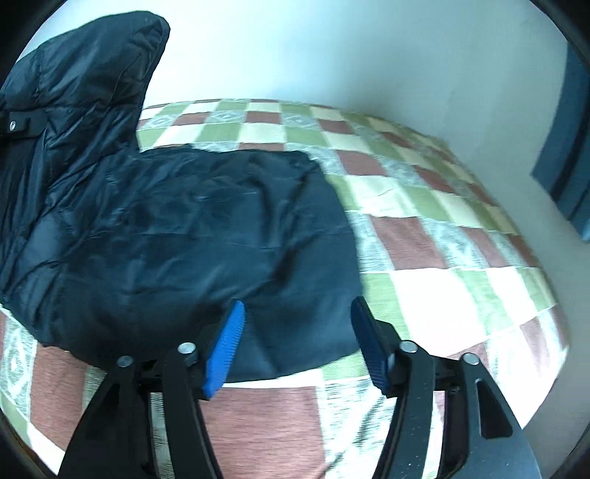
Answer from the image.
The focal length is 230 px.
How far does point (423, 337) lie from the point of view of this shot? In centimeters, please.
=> about 18.1cm
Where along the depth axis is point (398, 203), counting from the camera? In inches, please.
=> about 13.3in
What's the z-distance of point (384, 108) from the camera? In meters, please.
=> about 0.714m
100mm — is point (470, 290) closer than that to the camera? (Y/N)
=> N
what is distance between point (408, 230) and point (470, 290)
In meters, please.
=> about 0.124m
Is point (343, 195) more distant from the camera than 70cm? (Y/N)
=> N
